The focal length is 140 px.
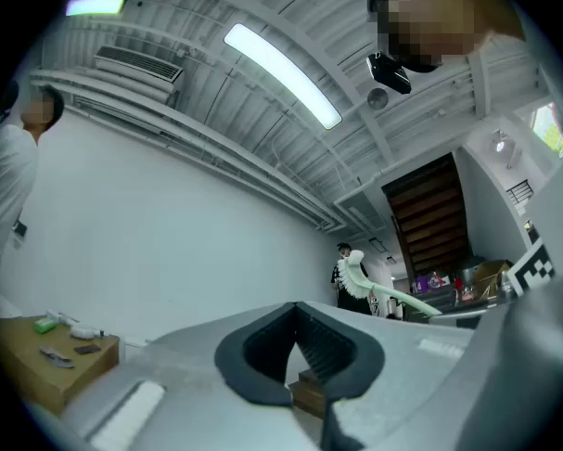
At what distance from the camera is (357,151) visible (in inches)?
63.40

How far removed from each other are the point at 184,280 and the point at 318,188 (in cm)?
219.9

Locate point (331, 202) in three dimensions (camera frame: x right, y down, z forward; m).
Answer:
(0.881, -0.407, 2.361)

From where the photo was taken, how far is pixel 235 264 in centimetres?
140.4

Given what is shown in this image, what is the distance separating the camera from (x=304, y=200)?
6.908 ft

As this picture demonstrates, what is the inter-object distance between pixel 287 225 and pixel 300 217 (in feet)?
1.369

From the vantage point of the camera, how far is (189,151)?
146.0 cm

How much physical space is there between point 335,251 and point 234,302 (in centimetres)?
236.5

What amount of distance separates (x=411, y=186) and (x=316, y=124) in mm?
1752

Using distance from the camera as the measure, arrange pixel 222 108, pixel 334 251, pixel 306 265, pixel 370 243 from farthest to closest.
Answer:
pixel 370 243
pixel 334 251
pixel 306 265
pixel 222 108

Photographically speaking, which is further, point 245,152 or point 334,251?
point 334,251

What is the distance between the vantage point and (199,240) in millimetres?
1265

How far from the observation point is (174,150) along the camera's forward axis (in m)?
1.281

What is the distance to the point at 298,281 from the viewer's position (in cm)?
186.5

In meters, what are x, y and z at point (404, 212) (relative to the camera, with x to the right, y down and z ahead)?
(2.107, -0.235, 1.902)

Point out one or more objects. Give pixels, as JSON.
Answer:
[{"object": "brush", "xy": [398, 294]}]

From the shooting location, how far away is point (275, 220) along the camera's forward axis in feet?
6.796

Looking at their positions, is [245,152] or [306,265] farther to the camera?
[306,265]
